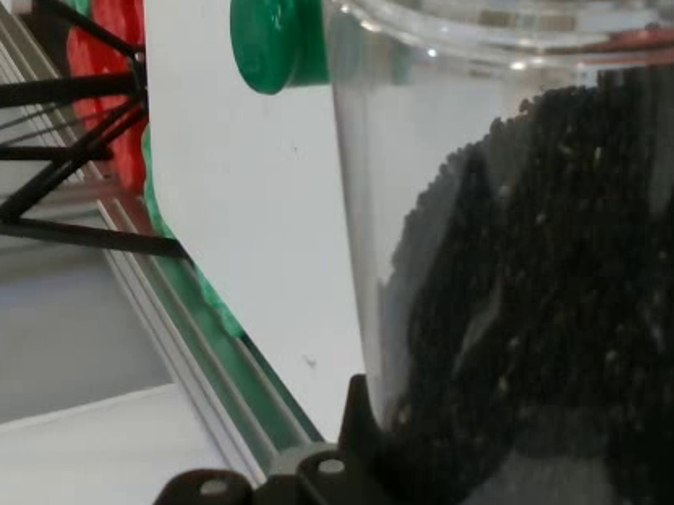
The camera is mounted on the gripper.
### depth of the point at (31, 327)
100.2 cm or so.

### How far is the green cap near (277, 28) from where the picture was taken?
It's 26.9 cm away.

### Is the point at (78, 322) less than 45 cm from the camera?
No

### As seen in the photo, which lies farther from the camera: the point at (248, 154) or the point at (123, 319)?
The point at (123, 319) lies farther out.

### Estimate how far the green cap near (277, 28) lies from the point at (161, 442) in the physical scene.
Best guess: 66.1 cm.

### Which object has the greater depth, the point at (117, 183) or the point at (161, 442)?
The point at (117, 183), by depth.

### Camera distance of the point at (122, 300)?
I'd estimate 105.6 cm.

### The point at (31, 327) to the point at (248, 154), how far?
roughly 50.0 cm

